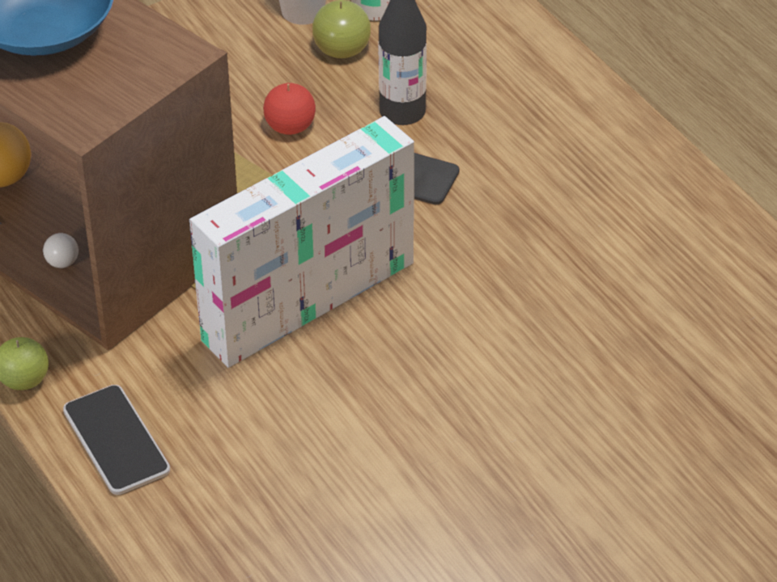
Camera-to-phone at (116, 439) range in m? Answer in JSON.
Answer: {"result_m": 2.60}
If I'm looking through this camera, how far away is the ball at (61, 250) in m? Answer in JSON.
Answer: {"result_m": 2.75}
the depth at the box at (303, 240) in m? Answer in JSON.
Answer: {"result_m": 2.63}
Which is farther out, the surface at (8, 471) or the surface at (127, 440)? Answer in JSON.
Answer: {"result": "surface at (8, 471)"}
What depth does the camera see the surface at (405, 194) at in m? Answer in JSON.
Answer: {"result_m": 2.70}
Is the surface at (525, 414) more distant from the camera than 6 m? Answer in JSON.
Answer: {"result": false}
what depth is the surface at (420, 81) at
Use m. Answer in JSON.
Answer: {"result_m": 2.93}
From the surface at (525, 414), how far is the ball at (61, 250) in m? Answer in JSON.
Answer: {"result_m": 0.58}
